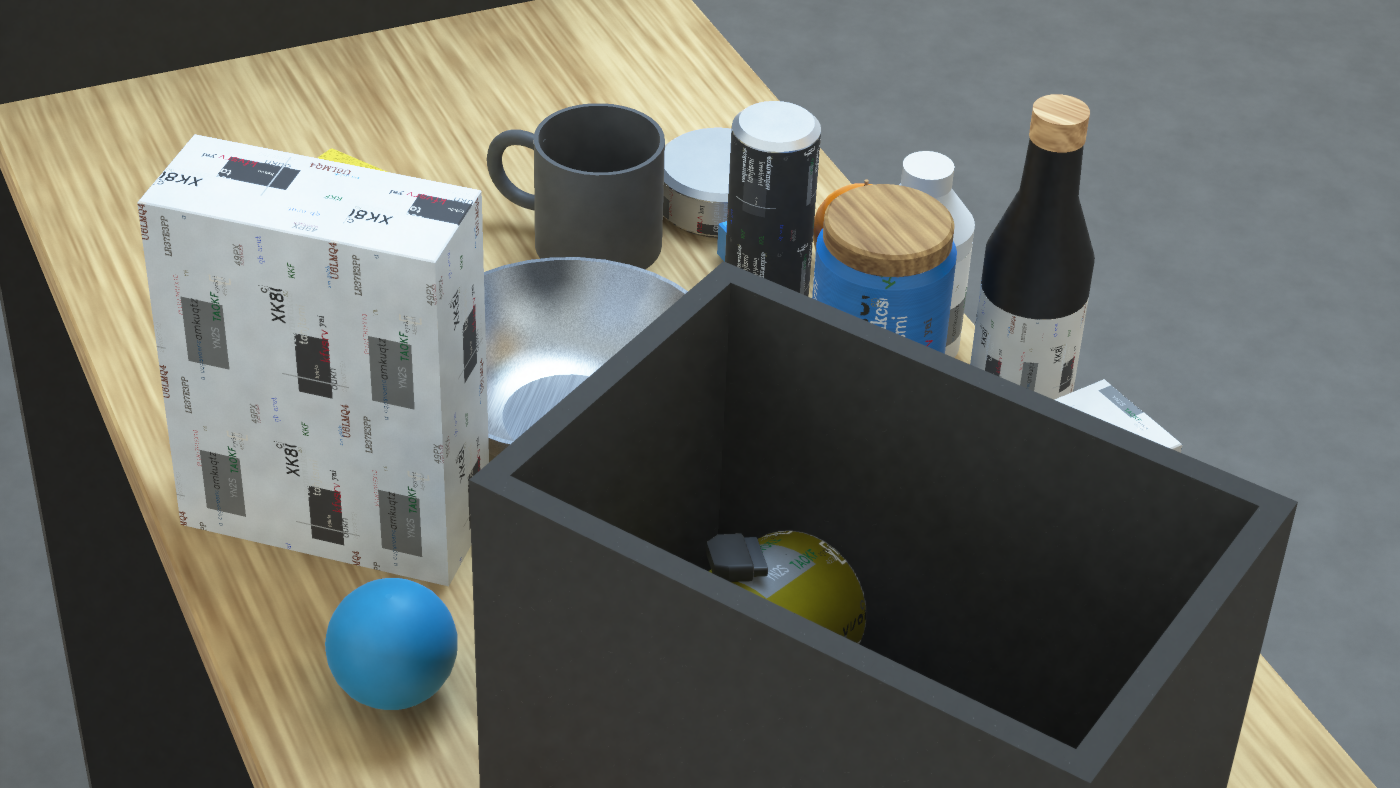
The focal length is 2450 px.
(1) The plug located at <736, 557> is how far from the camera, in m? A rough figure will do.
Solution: Maybe 1.1 m.
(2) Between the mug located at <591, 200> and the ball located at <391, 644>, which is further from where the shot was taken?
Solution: The mug lies farther out.
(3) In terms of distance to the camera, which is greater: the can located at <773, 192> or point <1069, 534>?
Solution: The can located at <773, 192>, I'd say.
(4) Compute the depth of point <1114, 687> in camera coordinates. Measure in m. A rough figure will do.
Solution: About 1.2 m from the camera.
